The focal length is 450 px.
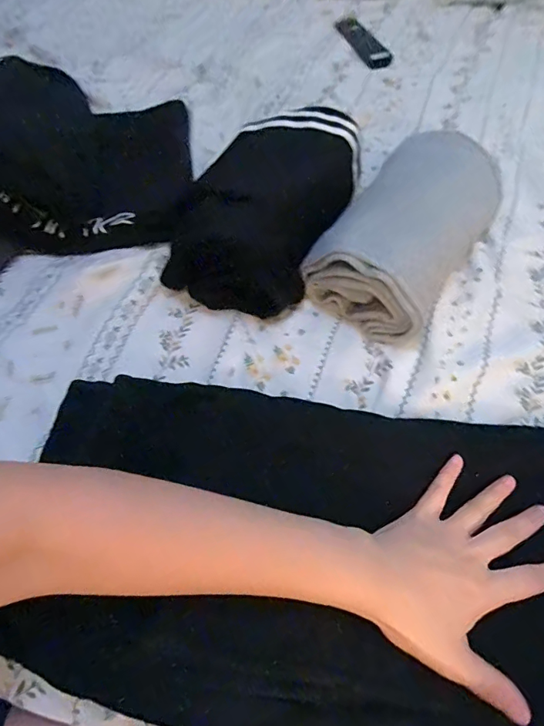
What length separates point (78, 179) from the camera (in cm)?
49.5

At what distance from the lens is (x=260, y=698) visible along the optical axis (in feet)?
0.915

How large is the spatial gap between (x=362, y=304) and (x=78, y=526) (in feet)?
1.101

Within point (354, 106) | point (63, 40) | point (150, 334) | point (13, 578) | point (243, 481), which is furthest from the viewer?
point (63, 40)

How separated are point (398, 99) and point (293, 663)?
75.0 centimetres

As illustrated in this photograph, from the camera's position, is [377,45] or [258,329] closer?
[258,329]

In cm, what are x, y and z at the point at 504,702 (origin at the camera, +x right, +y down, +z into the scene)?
(14.4, 21.1, 28.1)

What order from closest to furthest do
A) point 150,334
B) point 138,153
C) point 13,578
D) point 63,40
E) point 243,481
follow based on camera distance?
point 13,578, point 243,481, point 150,334, point 138,153, point 63,40

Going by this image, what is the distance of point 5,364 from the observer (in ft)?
1.404

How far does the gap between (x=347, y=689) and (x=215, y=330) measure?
1.018 ft

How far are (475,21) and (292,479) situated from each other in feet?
3.248

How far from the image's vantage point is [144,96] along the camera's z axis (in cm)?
71.4

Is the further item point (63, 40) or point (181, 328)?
point (63, 40)

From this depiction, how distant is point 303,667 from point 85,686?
0.134 metres

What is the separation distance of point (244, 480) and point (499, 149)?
59.1 centimetres

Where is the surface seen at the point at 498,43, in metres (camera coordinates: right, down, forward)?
(0.409, -0.575, 0.816)

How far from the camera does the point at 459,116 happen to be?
2.214ft

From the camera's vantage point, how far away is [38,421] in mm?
397

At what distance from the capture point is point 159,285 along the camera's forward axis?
0.481 metres

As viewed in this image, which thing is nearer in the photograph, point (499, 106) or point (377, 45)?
point (499, 106)

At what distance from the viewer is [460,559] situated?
0.314 metres

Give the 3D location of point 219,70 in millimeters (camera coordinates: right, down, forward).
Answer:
(-83, -469, 726)

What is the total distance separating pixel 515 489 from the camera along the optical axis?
0.369 meters
